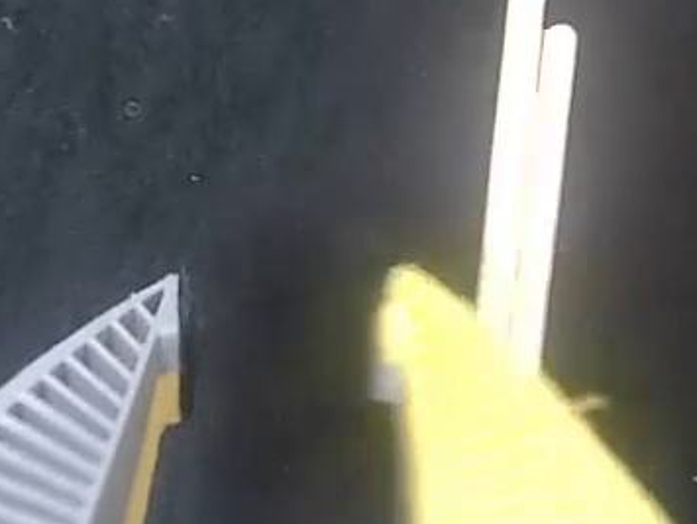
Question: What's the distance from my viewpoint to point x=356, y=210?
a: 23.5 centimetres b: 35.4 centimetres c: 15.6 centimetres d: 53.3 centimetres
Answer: c

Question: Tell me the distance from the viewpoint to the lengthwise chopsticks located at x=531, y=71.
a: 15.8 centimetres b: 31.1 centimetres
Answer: a

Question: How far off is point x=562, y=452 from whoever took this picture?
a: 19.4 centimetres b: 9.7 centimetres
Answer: b

